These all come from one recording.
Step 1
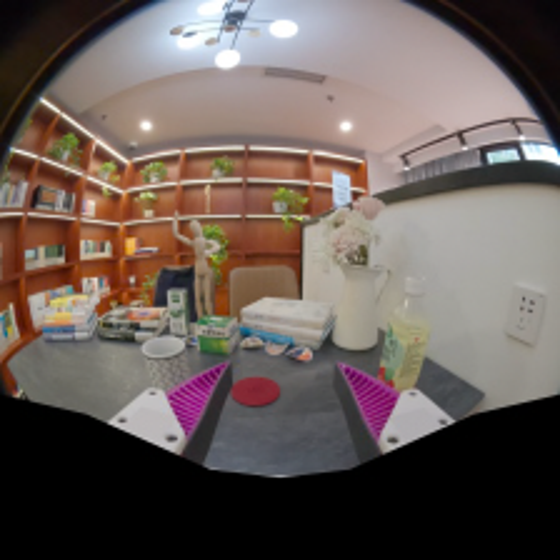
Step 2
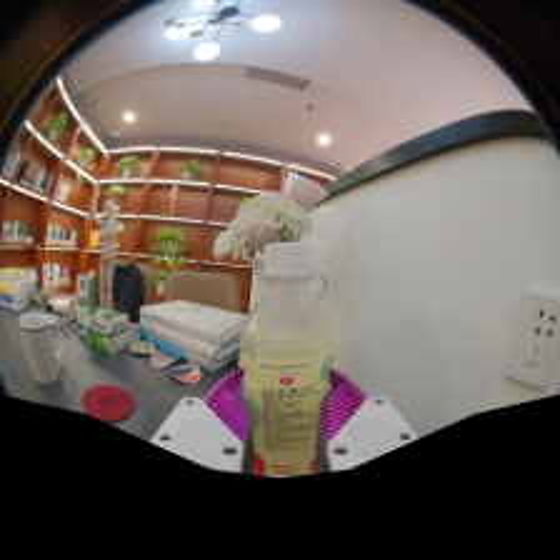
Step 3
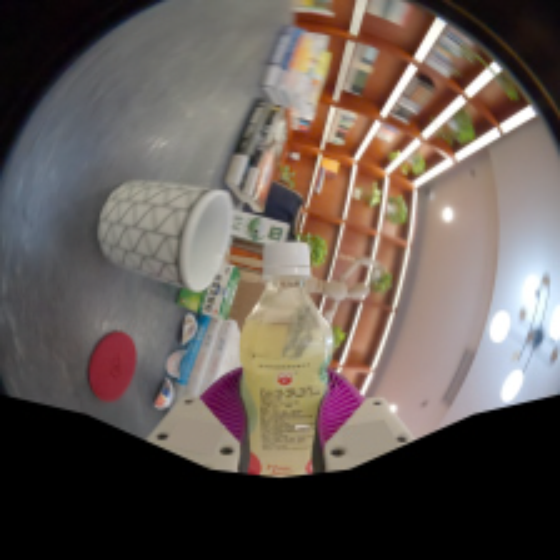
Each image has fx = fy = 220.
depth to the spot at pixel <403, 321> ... 228.1 cm.
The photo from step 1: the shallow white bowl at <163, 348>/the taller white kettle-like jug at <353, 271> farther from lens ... The taller white kettle-like jug.
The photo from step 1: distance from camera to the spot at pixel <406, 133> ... 180.3 cm.
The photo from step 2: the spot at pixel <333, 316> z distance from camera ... 44.8 cm.
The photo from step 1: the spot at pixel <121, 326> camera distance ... 50.2 cm.
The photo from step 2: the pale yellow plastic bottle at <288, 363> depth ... 9.8 cm.
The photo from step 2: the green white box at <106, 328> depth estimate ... 29.4 cm.
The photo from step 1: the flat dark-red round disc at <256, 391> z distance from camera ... 34.4 cm.
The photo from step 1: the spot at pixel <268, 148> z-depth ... 228.7 cm.
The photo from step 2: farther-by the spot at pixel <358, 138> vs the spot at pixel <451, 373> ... 169.9 cm.
